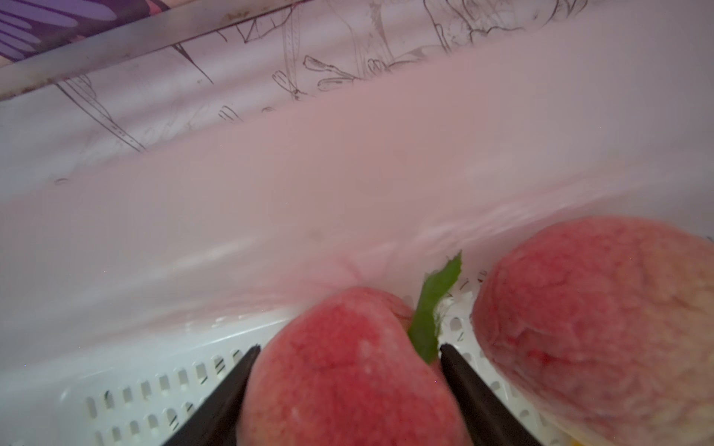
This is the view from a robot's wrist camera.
farther of the spot at (x=557, y=341) and the spot at (x=156, y=378) ... spot at (x=156, y=378)
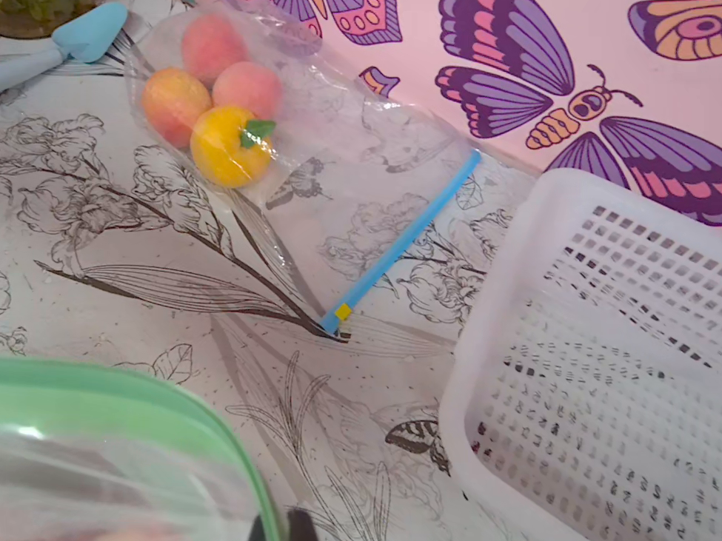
farther of the spot at (x=443, y=251) and the spot at (x=111, y=290) ... spot at (x=443, y=251)
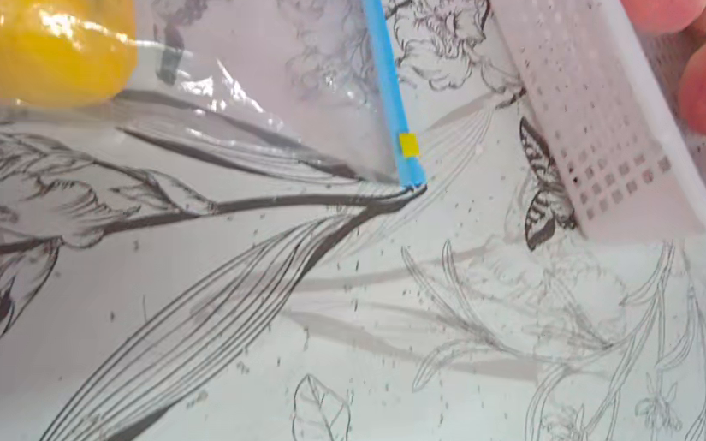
farther of the spot at (x=409, y=251) and the spot at (x=167, y=241) ... spot at (x=409, y=251)
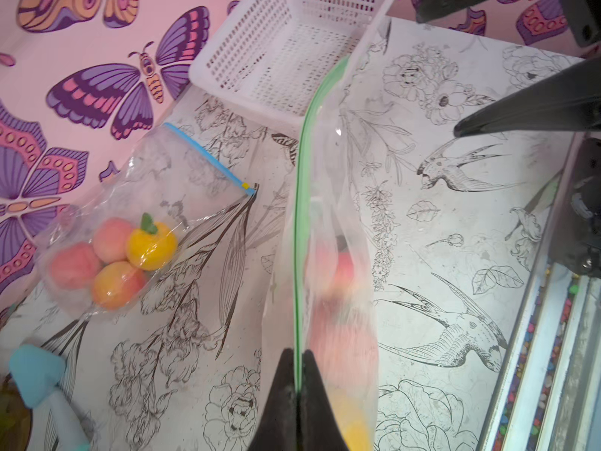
farther of the spot at (x=453, y=327) and the spot at (x=40, y=238) ... spot at (x=40, y=238)
